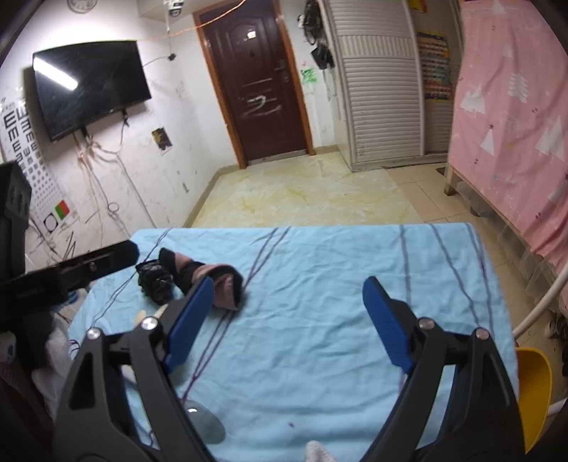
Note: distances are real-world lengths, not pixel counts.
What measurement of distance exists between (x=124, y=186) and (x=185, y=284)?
1276mm

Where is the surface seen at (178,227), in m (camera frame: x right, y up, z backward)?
(-0.884, -0.025, -1.615)

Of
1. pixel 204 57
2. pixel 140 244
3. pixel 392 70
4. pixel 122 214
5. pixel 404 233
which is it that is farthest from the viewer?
pixel 204 57

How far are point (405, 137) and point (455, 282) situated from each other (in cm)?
195.9

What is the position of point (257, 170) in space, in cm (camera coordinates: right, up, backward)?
(-34.3, 59.9, -239.9)

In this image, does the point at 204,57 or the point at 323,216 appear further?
the point at 204,57

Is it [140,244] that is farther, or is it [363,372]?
[140,244]

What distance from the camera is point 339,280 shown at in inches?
8.11

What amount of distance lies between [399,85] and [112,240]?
2.33 metres

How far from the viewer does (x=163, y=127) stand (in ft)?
4.93

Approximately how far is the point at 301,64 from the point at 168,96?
1.36 meters

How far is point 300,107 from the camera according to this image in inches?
82.82

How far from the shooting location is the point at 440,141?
1.69m

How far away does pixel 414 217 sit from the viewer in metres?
1.30

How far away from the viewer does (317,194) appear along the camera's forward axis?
176.0 centimetres

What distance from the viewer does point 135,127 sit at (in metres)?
1.16

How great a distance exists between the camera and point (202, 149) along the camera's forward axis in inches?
87.60

